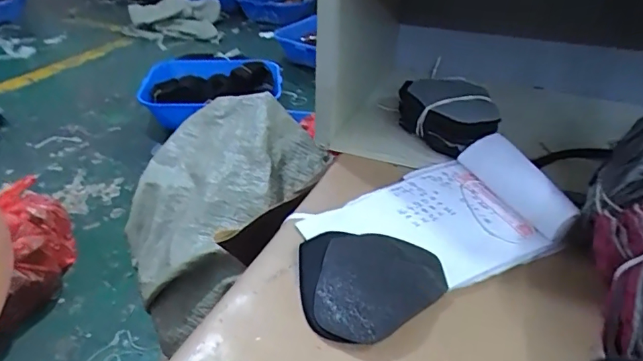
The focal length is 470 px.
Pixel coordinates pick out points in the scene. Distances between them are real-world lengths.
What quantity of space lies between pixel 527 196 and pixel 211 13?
2109 mm

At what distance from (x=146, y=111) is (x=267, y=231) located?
1341 millimetres

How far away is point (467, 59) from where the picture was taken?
2.196ft

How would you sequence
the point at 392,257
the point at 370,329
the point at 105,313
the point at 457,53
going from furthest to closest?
the point at 105,313
the point at 457,53
the point at 392,257
the point at 370,329

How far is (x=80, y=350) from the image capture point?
112.1 cm

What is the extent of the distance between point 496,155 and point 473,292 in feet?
0.529

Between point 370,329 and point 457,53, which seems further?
point 457,53

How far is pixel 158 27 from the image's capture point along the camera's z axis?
2.169 m

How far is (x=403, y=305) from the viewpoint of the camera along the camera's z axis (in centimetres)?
35.0

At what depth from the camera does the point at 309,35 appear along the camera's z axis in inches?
78.65

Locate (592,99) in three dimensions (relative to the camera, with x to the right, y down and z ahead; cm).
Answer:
(38.8, -11.6, 67.6)

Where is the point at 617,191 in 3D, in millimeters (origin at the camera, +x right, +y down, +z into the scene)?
(226, 8, 362)

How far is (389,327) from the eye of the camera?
33.7 centimetres

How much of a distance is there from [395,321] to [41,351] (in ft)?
3.595

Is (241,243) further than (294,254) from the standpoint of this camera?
Yes

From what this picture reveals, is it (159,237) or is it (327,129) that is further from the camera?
(159,237)

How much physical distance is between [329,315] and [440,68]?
479mm

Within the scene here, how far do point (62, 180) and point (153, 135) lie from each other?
0.340 m

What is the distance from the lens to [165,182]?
0.943 metres

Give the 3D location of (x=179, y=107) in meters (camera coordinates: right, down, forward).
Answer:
(-0.513, -0.263, 1.711)

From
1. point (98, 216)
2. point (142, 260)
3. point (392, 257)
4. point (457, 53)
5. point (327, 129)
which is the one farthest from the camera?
point (98, 216)

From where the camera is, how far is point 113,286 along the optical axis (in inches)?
50.74

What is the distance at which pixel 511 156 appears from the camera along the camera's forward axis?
1.540 feet
